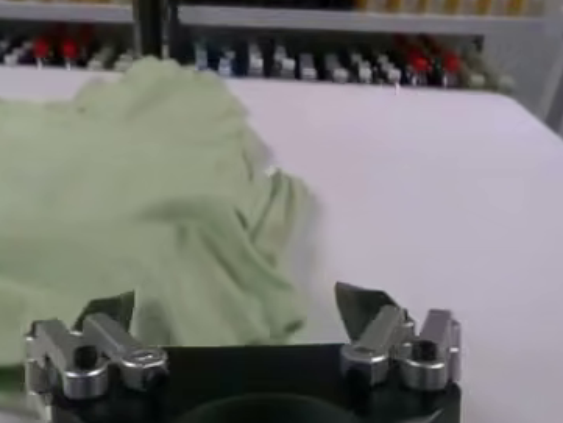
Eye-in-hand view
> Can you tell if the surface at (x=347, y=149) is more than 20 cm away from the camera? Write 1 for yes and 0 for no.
1
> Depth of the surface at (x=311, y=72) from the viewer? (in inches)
52.3 in.
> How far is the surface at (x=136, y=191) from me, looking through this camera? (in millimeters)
365 mm.
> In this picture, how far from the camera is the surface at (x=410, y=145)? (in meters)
0.479 m.
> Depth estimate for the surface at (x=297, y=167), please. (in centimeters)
42.5 cm.
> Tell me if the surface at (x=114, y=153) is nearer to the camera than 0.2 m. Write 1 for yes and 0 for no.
0
